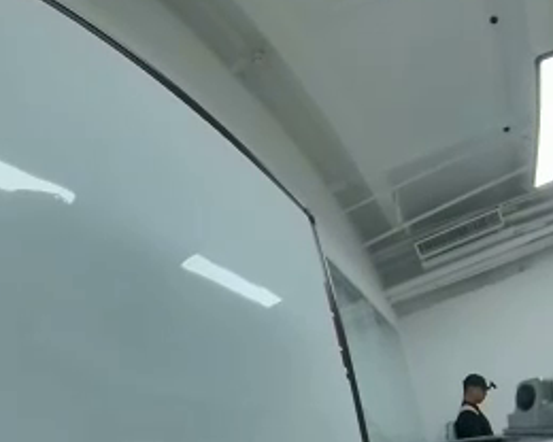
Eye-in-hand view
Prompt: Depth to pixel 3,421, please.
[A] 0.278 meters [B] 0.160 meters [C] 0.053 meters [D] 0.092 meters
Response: D

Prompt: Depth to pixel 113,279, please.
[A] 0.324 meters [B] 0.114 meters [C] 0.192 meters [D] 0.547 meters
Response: C

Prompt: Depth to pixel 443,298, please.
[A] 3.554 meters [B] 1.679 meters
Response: A

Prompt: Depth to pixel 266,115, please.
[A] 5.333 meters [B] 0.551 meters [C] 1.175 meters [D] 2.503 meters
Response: D

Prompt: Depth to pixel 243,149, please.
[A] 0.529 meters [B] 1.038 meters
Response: A

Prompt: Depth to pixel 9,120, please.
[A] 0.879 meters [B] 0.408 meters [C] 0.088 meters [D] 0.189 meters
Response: D

